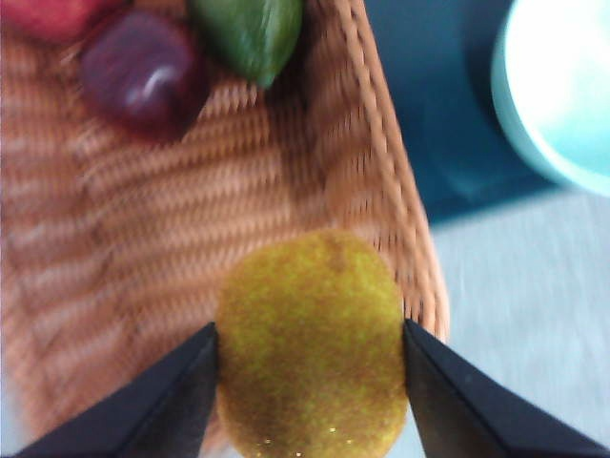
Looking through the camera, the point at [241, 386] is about 4.2 inches away.
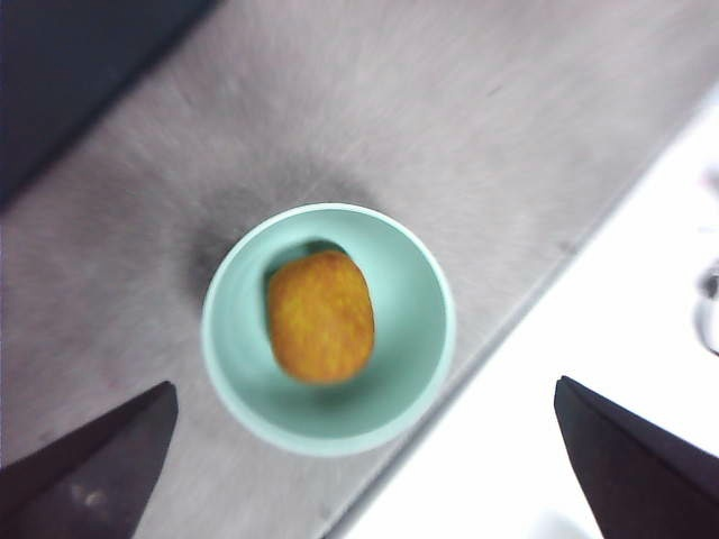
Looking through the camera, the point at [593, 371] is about 13.1 inches away.
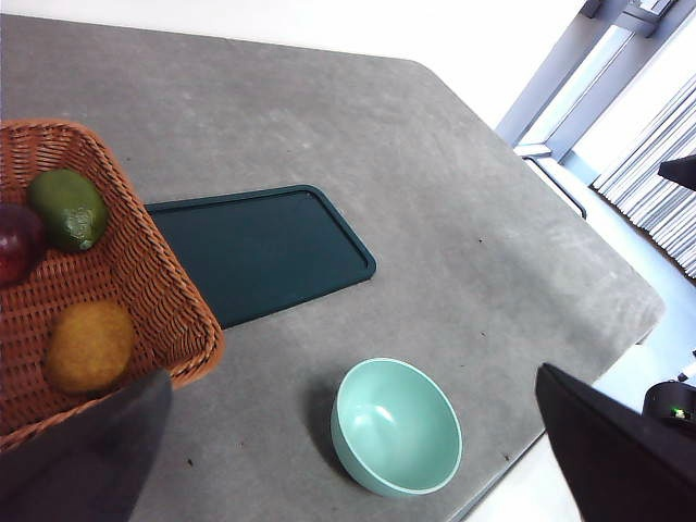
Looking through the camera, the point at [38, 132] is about 18.1 inches away.
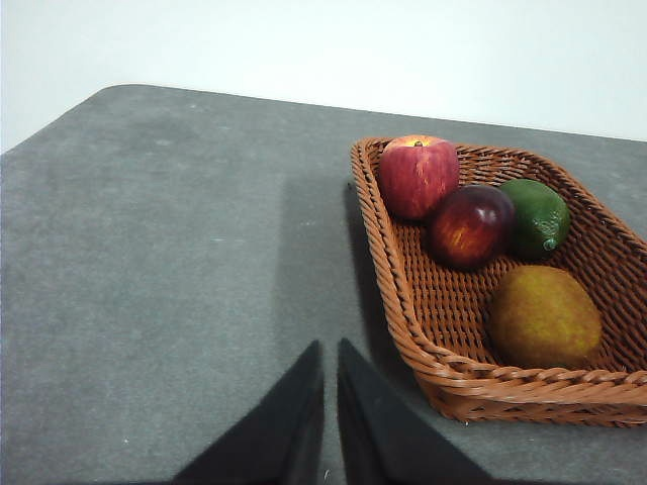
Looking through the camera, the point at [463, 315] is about 12.3 inches away.
